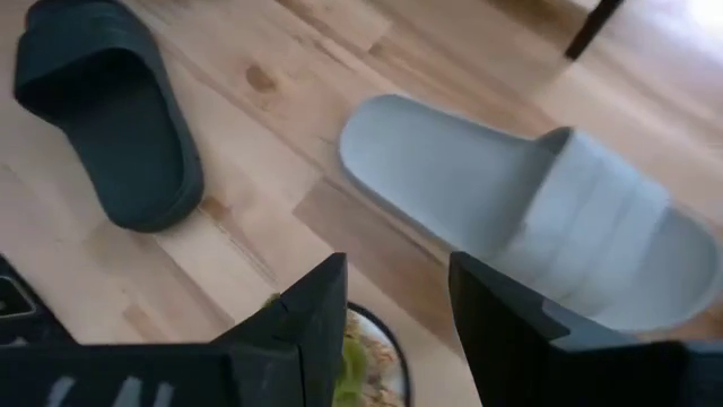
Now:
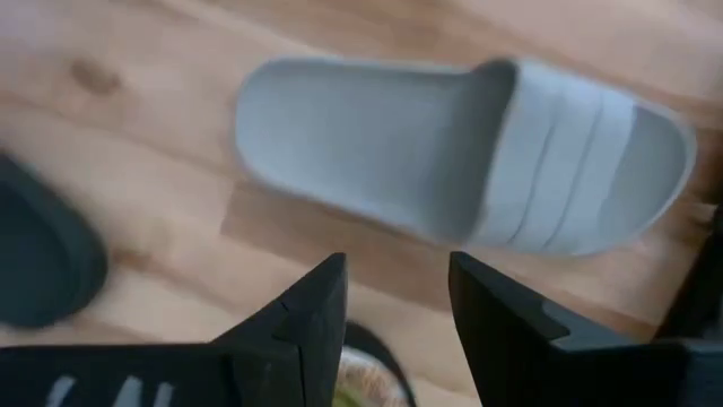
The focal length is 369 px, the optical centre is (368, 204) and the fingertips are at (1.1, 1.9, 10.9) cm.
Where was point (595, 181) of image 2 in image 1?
[624, 247]
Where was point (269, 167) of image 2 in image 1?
[357, 166]
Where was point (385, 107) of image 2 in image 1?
[458, 154]
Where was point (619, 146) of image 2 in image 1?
[650, 221]
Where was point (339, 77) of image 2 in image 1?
[431, 121]
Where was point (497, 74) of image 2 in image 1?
[552, 143]
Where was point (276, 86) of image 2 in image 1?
[382, 114]
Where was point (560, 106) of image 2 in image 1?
[601, 169]
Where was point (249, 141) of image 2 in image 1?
[348, 145]
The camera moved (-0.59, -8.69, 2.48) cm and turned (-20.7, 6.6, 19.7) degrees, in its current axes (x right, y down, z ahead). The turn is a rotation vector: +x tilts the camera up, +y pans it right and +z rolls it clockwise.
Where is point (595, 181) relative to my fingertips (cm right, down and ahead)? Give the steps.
Same point in image 1: (624, 247)
Lens distortion: small
Without the rotation = (624, 247) rotated by (20.7, -6.6, -19.7) degrees = (556, 33)
Disparity in y = 33 - 181 = -148 px
Pixels from centre = 33 - 204 = -171 px
Depth = (focal length · move down - pixels from centre · move ahead) / disparity = (369 · (-8.69) - (-171) · 2.48) / (-148) = (-3206.61 - (-424.08)) / (-148) = -2782.53 / (-148) = 18.8 cm
Right of the camera ≈ 11.7 cm
Down from the camera ≈ -1.2 cm
From the fingertips = (right, down, depth) - fingertips = (11.7, -1.2, 18.8) - (1.1, 1.9, 10.9) = (10.6, -3.1, 7.9) cm
Between the fingers? no
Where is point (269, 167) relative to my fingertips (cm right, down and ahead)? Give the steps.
Same point in image 1: (357, 166)
Lens distortion: small
Without the rotation = (357, 166) rotated by (20.7, -6.6, -19.7) degrees = (272, 36)
Disparity in y = 36 - 167 = -131 px
Pixels from centre = 36 - 204 = -168 px
Depth = (focal length · move down - pixels from centre · move ahead) / disparity = (369 · (-8.69) - (-168) · 2.48) / (-131) = (-3206.61 - (-416.64)) / (-131) = -2789.97 / (-131) = 21.3 cm
Right of the camera = (x - centre x) · depth / focal length = (269 - 368) · 21.3 / 369 = -5.7 cm
Down from the camera = (y - centre y) · depth / focal length = (167 - 204) · 21.3 / 369 = -2.1 cm
From the fingertips = (right, down, depth) - fingertips = (-5.7, -2.1, 21.3) - (1.1, 1.9, 10.9) = (-6.8, -4.0, 10.4) cm
Between the fingers? no
